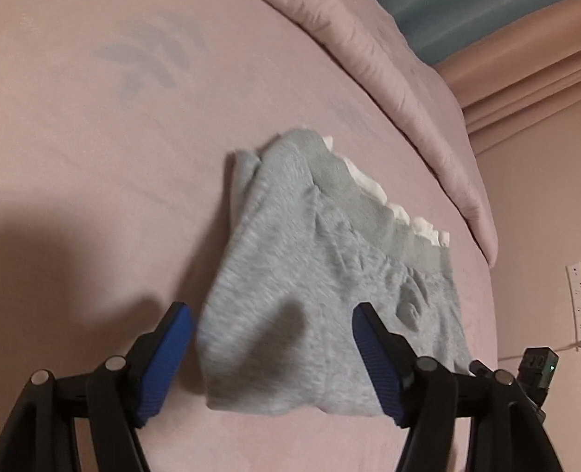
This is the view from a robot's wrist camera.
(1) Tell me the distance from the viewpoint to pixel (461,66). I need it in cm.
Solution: 98.4
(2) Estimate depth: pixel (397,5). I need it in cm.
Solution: 81.1
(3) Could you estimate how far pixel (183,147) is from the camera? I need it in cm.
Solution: 17.7
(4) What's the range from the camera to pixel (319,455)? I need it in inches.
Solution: 6.6
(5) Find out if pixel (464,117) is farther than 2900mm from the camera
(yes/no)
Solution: No.
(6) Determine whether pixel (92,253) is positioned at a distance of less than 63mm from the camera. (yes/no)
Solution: No.
